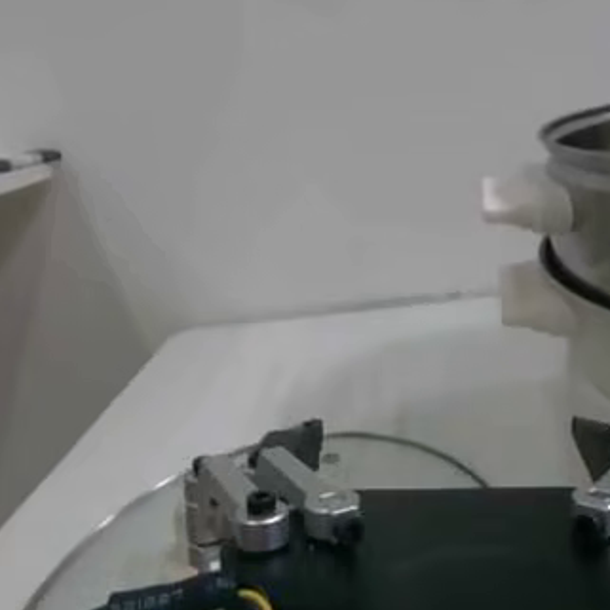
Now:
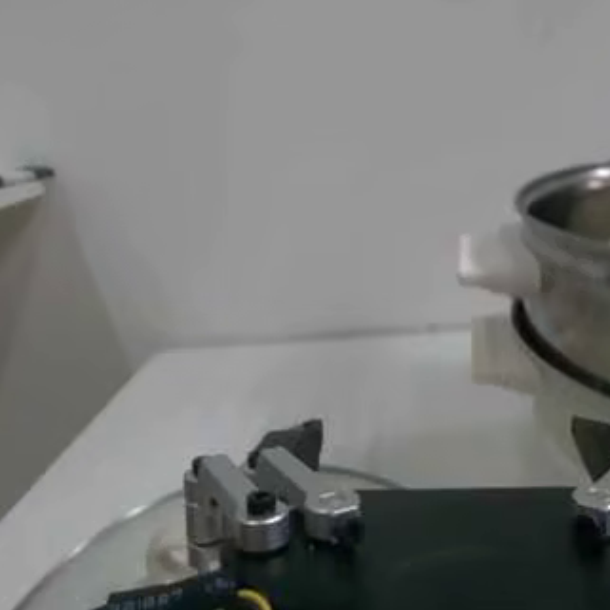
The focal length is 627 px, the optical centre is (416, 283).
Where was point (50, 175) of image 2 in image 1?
[57, 158]
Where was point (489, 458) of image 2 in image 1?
[518, 416]
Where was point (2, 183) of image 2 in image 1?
[10, 167]
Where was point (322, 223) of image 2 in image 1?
[334, 192]
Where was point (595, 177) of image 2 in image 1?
out of view
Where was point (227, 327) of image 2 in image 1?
[243, 304]
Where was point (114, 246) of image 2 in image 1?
[126, 226]
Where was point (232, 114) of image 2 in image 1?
[238, 85]
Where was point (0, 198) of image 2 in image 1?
[8, 182]
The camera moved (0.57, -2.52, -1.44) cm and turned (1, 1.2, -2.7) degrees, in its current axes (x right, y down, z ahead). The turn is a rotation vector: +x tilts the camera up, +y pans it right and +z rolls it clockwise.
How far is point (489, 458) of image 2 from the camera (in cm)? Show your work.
In image 1: (518, 416)
Lens distortion: small
Corrected for the turn = (518, 416) rotated by (-1, -1.2, 2.7) degrees = (498, 431)
Disparity in y = 431 − 458 = -27 px
Pixels from centre = 431 − 283 = 148 px
Depth = (focal length × move down − pixels from centre × move ahead) ÷ disparity = (627 × (-2.52) − 148 × (-1.44)) ÷ (-27) = (-1580.04 − (-213.12)) ÷ (-27) = -1366.92 ÷ (-27) = 50.6 cm
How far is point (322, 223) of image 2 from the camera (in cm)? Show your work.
In image 1: (334, 192)
Lens distortion: small
Corrected for the turn = (334, 192) rotated by (-1, -1.2, 2.7) degrees = (325, 199)
Disparity in y = 199 − 223 = -24 px
Pixels from centre = 199 − 283 = -84 px
Depth = (focal length × move down − pixels from centre × move ahead) ÷ disparity = (627 × (-2.52) − (-84) × (-1.44)) ÷ (-24) = (-1580.04 − 120.96) ÷ (-24) = -1701 ÷ (-24) = 70.9 cm
